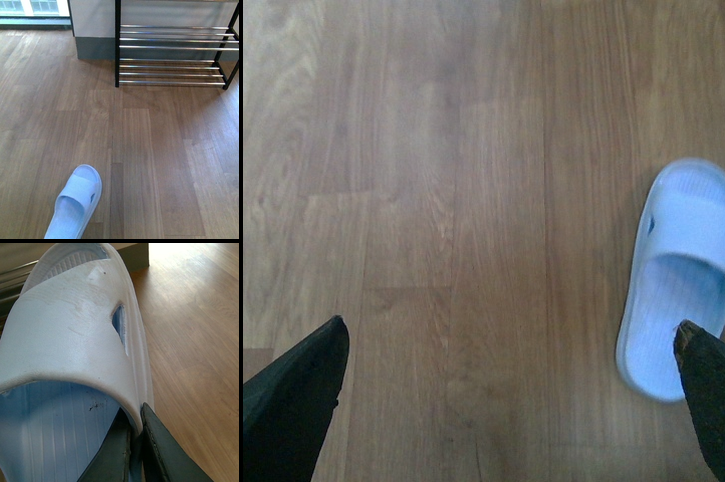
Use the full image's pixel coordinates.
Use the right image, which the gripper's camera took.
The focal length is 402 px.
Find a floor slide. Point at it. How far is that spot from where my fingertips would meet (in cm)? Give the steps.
Where the fingertips would meet: at (506, 330), depth: about 10.2 cm
Floor slide: at (688, 271), depth: about 39.2 cm
Forward = object depth - fingertip depth = 39.2 - 10.2 = 29.0 cm
Right of the fingertips: about 20.4 cm
Down from the fingertips: about 0.4 cm
Straight-line distance = sqrt(forward^2 + right^2 + down^2) = sqrt(29.0^2 + 20.4^2 + 0.4^2) = 35.5 cm
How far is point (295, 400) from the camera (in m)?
0.076
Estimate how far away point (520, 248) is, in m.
0.453
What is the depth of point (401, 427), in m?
0.425
